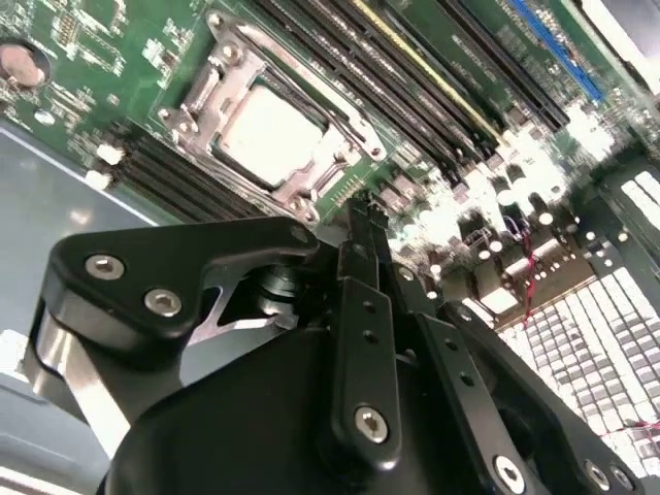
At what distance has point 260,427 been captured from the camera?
63mm

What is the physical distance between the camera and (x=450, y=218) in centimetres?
23.0

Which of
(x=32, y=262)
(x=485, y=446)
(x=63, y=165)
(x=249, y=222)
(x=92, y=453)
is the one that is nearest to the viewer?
(x=485, y=446)

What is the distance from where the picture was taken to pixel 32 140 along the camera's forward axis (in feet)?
0.737

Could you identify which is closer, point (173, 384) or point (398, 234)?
point (173, 384)

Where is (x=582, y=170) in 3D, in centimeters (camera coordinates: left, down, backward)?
(-12.8, -3.8, -20.4)

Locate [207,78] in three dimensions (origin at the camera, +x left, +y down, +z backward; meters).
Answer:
(0.057, -0.078, -0.190)

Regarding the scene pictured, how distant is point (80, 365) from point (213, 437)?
29mm

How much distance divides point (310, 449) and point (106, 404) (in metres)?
0.033

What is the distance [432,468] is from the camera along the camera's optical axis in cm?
6.8

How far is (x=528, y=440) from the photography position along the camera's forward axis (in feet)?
0.293

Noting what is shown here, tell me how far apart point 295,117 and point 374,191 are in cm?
5.9

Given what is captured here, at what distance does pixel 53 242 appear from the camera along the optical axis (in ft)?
0.660

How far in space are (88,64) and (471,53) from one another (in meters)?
0.181

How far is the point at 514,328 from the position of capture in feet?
0.738

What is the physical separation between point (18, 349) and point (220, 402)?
0.151 m

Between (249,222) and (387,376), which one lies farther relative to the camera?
(249,222)

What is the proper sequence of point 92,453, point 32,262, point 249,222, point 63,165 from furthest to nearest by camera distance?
1. point 63,165
2. point 32,262
3. point 92,453
4. point 249,222

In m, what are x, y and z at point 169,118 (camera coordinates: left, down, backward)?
(0.082, -0.066, -0.209)

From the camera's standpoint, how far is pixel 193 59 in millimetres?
191

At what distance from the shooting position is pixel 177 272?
0.079m

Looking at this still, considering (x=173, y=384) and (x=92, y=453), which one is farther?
(x=92, y=453)

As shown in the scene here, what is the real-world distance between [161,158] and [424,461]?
0.206m
